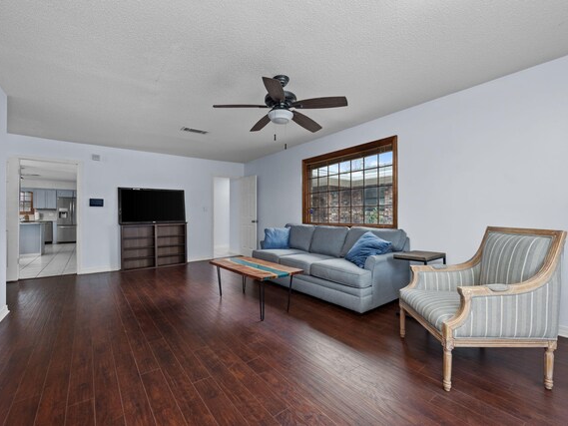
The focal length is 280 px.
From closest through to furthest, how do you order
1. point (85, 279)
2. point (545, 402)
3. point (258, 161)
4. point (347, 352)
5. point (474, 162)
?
point (545, 402) → point (347, 352) → point (474, 162) → point (85, 279) → point (258, 161)

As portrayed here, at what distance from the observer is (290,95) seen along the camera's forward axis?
8.55 ft

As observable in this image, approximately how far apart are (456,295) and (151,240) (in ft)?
18.4

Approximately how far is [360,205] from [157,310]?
3284 mm

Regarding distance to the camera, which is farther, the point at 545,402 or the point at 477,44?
the point at 477,44

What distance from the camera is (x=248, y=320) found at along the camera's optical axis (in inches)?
115

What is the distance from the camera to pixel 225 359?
2.14m

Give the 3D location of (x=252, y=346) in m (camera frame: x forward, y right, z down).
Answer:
(2.35, -0.27, 1.14)

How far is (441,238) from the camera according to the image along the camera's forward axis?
338cm

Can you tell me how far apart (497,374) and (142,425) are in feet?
7.56

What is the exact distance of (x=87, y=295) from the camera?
150 inches

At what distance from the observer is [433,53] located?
240 cm

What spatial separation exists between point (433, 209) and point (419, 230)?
337mm

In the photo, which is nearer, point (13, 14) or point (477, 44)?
point (13, 14)

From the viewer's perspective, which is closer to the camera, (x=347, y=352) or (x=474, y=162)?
(x=347, y=352)

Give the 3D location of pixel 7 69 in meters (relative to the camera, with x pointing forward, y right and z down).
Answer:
(2.57, -2.62, -1.36)

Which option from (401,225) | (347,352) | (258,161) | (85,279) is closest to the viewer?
(347,352)

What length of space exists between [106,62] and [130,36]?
1.82ft

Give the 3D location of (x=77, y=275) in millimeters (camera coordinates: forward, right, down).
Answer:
(5047, -3831, 1166)

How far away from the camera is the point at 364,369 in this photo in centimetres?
200

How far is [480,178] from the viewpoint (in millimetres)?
3025

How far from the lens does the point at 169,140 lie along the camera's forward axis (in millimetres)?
5070

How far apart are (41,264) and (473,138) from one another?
823 cm
